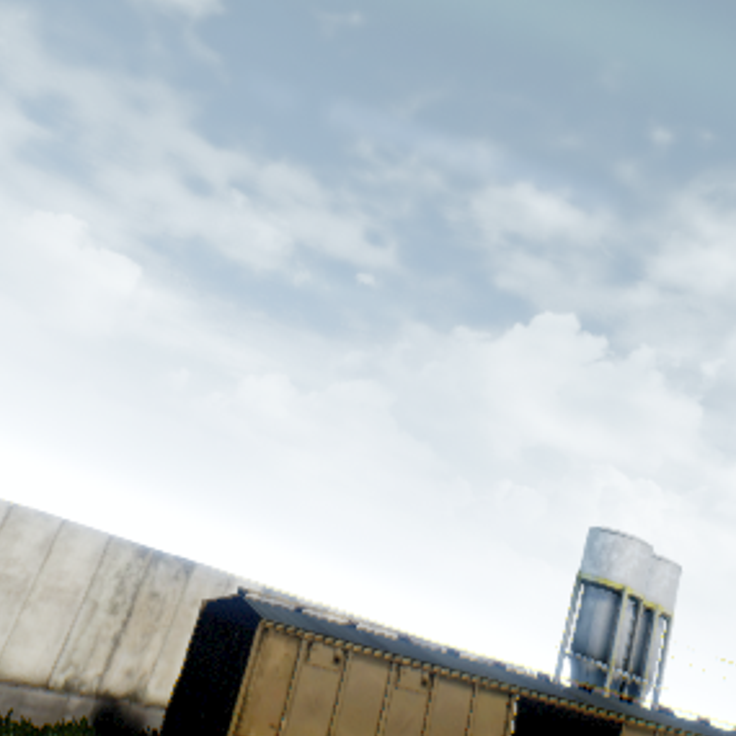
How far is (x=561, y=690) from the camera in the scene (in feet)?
57.1

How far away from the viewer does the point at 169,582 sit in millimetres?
19537

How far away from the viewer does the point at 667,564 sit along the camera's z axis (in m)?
59.1

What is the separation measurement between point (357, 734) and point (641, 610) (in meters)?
45.7

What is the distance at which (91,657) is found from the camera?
18295mm

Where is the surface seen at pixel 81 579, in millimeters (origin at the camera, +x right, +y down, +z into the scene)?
(-5804, 4124, 17839)

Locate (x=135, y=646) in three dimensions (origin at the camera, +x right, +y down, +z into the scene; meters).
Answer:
(-4.97, 5.78, 19.09)

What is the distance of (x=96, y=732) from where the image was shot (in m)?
18.1

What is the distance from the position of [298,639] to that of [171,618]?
6279 mm

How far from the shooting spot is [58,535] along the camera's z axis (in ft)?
56.7

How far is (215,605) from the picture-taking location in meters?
16.5

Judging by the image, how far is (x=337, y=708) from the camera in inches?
574

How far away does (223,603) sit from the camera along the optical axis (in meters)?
16.2

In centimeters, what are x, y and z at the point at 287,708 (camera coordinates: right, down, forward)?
(-125, 522, 1420)
